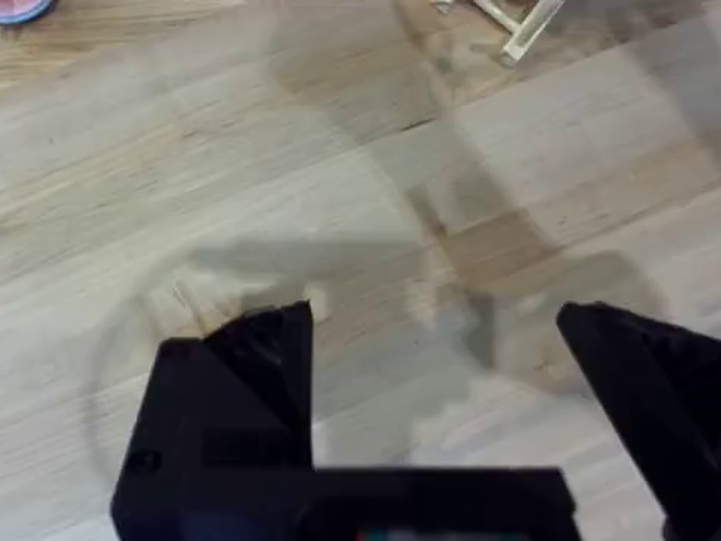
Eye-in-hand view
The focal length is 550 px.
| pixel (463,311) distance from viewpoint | 43cm |
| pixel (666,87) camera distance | 47cm |
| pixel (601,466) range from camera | 44cm |
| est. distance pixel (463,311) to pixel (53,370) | 31cm |
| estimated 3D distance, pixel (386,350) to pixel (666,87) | 31cm |
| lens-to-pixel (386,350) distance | 42cm |
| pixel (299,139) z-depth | 42cm |
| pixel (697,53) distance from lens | 47cm |
